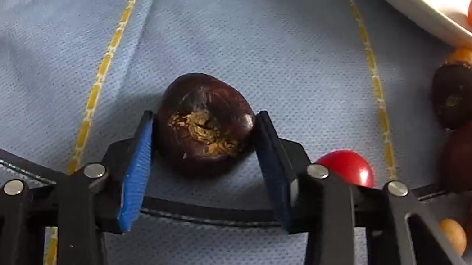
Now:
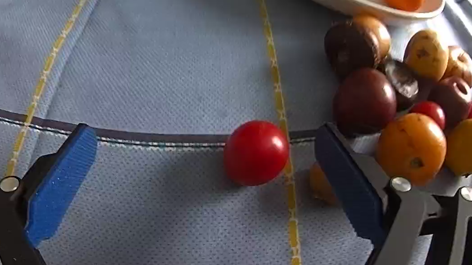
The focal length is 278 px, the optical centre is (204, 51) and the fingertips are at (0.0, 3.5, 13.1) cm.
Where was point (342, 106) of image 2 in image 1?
[453, 163]
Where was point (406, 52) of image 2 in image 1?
out of view
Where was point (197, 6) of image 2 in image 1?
[285, 20]
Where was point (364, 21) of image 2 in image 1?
[471, 59]
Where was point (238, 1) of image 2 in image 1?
[331, 15]
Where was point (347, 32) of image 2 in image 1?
[461, 74]
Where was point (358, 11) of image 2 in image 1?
[460, 42]
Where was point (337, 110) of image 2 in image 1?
[446, 165]
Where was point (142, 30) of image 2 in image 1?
[221, 53]
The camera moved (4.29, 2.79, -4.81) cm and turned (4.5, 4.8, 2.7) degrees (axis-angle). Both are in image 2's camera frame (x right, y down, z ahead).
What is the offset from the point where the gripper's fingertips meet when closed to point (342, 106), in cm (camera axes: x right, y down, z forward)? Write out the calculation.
Match in image 1: (453, 163)
Lens distortion: too large to triangulate
Depth by eye: about 14.0 cm
Right of the camera: about 7.8 cm
Down from the camera: about 3.1 cm
From the fingertips = (right, down, depth) - fingertips = (7.8, 3.1, 14.0) - (0.0, 3.5, 13.1) = (7.8, -0.4, 0.9) cm
Would closing now pinch that exact spot? no
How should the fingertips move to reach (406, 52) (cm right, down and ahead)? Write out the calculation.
Match in image 1: out of view, so can't triangulate
Depth by eye: about 18.0 cm
Right of the camera: about 16.2 cm
Down from the camera: about 0.1 cm
From the fingertips = (right, down, depth) - fingertips = (16.2, 0.1, 18.0) - (0.0, 3.5, 13.1) = (16.2, -3.4, 4.9) cm
Would closing now pinch that exact spot? no
